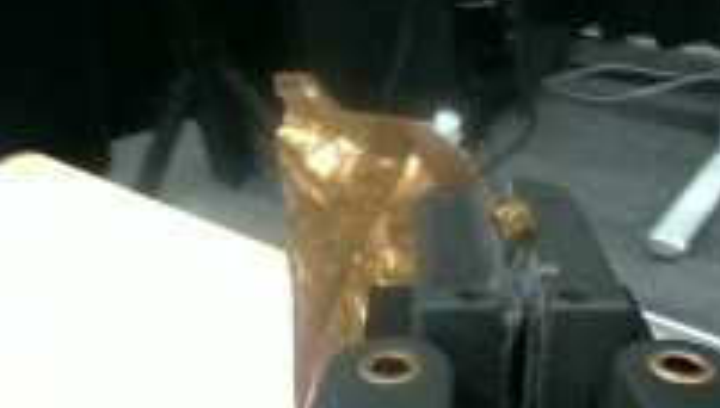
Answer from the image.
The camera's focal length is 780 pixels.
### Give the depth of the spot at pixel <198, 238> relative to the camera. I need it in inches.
22.3 inches

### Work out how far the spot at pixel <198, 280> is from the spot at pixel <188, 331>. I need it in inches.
1.9 inches

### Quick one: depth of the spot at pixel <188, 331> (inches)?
19.1 inches

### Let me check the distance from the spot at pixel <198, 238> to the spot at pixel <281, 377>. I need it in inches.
6.4 inches

